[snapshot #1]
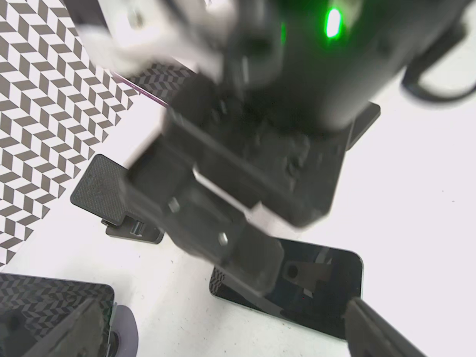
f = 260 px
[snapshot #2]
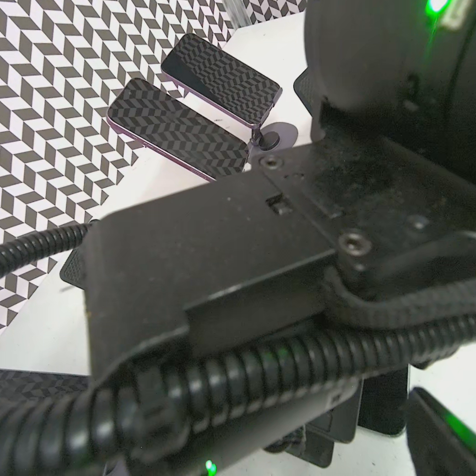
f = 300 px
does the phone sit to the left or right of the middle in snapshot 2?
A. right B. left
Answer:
B.
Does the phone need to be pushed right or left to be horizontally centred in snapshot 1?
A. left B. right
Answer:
A.
